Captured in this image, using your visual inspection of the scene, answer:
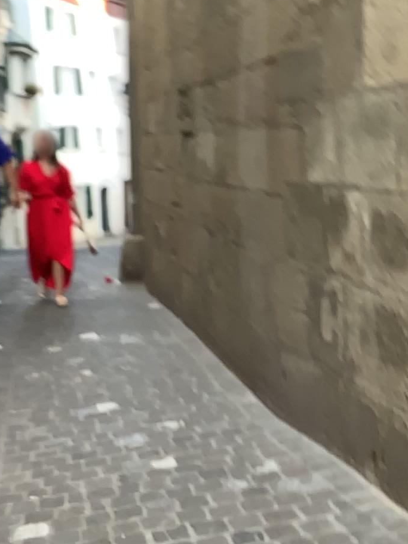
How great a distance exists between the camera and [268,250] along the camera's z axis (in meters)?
4.39

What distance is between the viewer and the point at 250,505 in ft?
11.0

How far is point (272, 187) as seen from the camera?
13.9 ft

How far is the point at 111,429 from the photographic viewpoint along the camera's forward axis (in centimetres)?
435

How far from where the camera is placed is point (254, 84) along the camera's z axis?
4413 mm

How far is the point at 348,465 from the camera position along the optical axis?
3.67 meters

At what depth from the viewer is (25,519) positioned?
3345 millimetres

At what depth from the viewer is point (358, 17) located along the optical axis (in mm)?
3398
